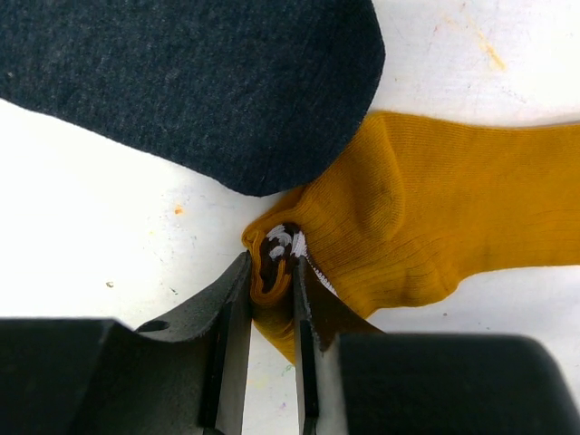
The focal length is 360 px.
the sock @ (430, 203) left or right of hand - Right.
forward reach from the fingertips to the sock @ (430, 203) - 1.2 in.
